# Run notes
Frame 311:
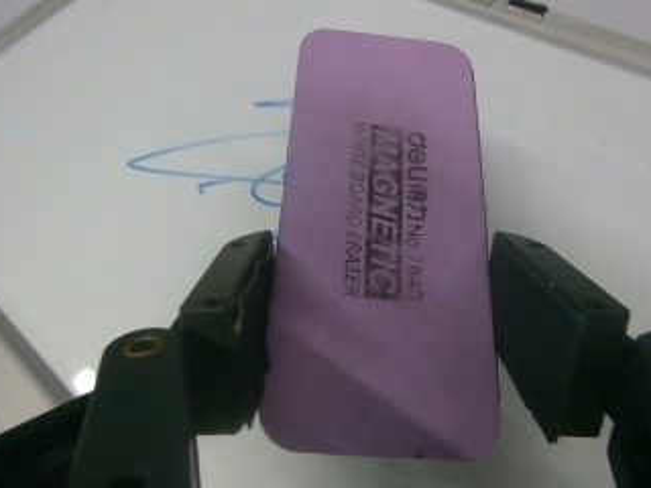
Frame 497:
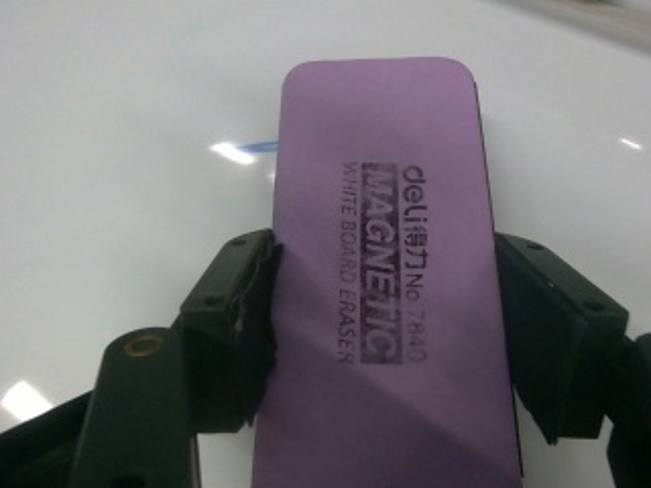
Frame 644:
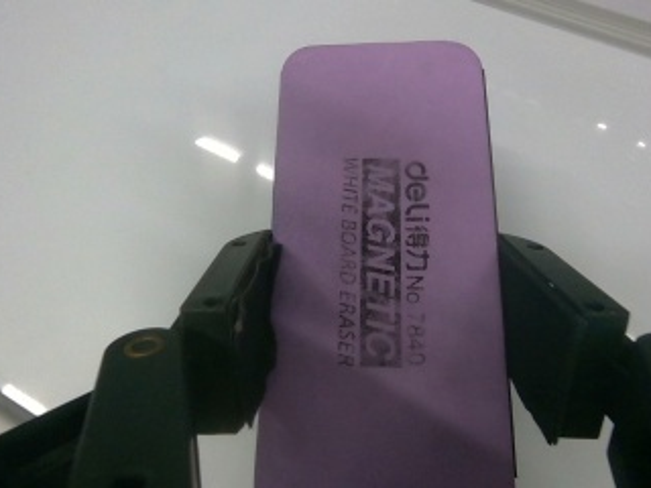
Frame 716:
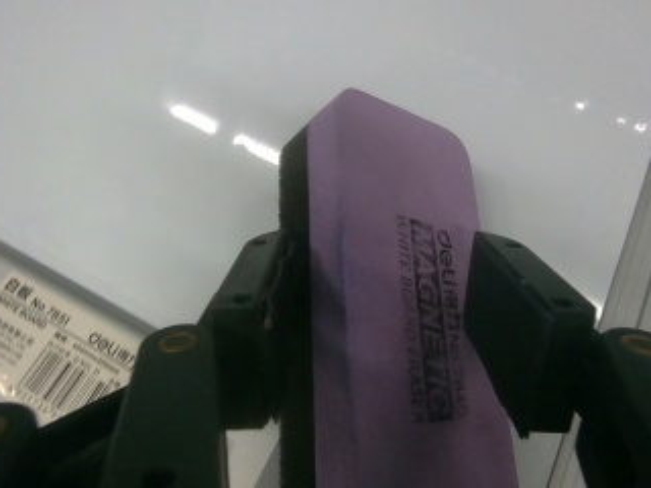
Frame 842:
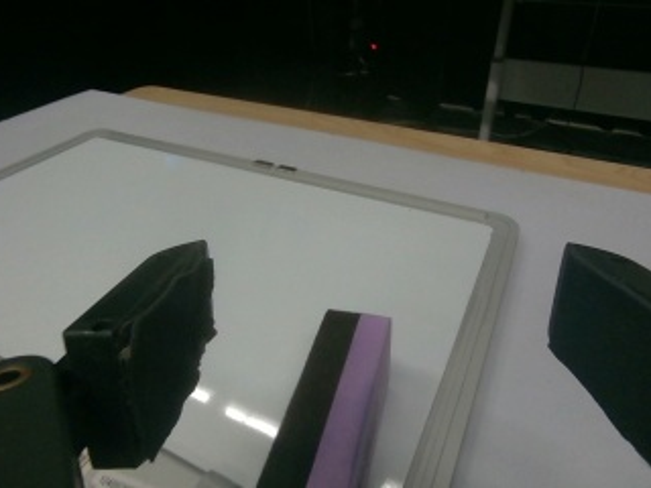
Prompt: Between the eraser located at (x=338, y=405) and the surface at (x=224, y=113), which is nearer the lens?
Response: the eraser located at (x=338, y=405)

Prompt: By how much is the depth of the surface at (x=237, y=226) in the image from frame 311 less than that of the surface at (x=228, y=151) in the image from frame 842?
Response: 10.8 inches

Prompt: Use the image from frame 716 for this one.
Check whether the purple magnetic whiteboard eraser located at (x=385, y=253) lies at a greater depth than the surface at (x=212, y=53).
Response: no

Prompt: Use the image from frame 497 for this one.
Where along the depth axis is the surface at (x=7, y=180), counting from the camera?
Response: 5.7 inches

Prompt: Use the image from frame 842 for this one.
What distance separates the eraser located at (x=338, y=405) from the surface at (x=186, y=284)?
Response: 3.8 inches

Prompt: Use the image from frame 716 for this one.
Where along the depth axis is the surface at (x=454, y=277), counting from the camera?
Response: 4.0 inches

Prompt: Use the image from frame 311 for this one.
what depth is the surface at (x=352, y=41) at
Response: 4.8 inches

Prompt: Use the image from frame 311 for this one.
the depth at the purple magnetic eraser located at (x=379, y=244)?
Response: 3.7 inches

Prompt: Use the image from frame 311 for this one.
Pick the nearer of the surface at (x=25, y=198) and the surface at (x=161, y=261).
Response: the surface at (x=161, y=261)

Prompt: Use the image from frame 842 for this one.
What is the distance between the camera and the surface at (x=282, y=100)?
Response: 71.5 inches

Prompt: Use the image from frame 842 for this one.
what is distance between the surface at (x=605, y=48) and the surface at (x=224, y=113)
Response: 56.4 inches

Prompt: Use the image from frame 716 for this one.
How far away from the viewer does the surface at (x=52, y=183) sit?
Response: 6.3 inches

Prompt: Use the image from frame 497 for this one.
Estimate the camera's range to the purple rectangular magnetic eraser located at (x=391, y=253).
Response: 3.4 inches

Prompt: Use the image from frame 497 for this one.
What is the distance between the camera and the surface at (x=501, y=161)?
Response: 5.3 inches

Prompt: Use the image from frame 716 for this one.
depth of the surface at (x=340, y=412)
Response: 3.2 inches

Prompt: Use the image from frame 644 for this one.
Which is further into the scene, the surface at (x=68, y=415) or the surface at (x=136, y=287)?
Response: the surface at (x=136, y=287)

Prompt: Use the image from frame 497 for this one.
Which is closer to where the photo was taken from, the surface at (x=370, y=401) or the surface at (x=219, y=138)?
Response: the surface at (x=370, y=401)

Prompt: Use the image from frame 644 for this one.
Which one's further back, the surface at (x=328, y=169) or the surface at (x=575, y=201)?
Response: the surface at (x=575, y=201)

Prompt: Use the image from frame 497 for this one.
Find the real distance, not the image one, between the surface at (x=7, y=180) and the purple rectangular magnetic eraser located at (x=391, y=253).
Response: 5.2 inches

